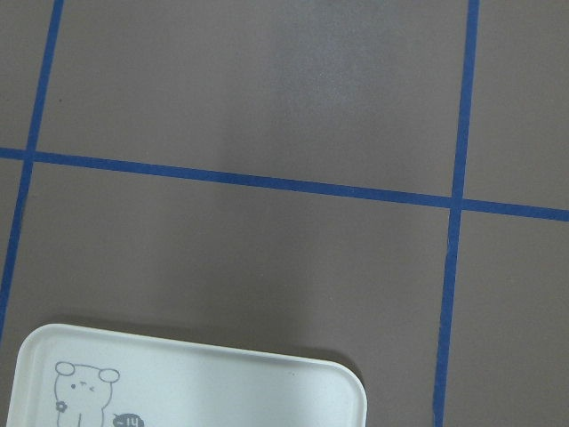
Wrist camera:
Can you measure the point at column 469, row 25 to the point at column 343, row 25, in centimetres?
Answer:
12 centimetres
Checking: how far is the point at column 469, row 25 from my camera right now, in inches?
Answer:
15 inches
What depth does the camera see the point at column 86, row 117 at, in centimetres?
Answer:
40 centimetres
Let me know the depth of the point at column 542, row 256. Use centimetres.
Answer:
37 centimetres
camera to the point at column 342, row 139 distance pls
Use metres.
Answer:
0.38 metres
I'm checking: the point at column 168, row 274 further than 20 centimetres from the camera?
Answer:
Yes
